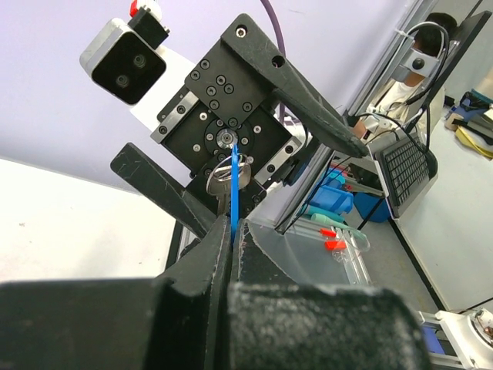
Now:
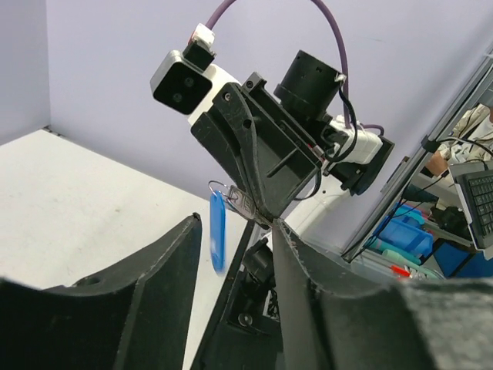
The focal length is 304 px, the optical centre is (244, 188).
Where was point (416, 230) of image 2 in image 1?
[339, 191]
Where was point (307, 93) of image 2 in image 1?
moved
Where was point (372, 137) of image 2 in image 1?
[302, 133]
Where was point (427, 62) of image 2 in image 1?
[344, 36]
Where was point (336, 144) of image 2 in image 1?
hidden
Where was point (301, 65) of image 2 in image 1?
moved
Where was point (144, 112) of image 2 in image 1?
[34, 99]
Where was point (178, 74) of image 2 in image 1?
moved
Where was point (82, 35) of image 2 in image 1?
out of view
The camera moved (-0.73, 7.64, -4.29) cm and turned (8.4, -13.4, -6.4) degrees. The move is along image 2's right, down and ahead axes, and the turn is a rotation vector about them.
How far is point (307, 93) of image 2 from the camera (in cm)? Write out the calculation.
In image 1: it moved, so can't triangulate
Depth ≈ 29.8 cm
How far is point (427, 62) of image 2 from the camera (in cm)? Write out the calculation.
In image 1: (344, 36)
Lens distortion: small
With the camera's turn undone = (344, 36) rotated by (-8.4, 13.4, 6.4) degrees = (437, 91)
Shift in y = 91 − 62 = 29 px
Pixels from centre = 91 − 188 = -97 px
Depth = (focal length × move down − pixels from centre × move ahead) ÷ shift = (304 × 7.64 − (-97) × (-4.29)) ÷ 29 = (2322.56 − 416.13) ÷ 29 = 1906.43 ÷ 29 = 65.7 cm
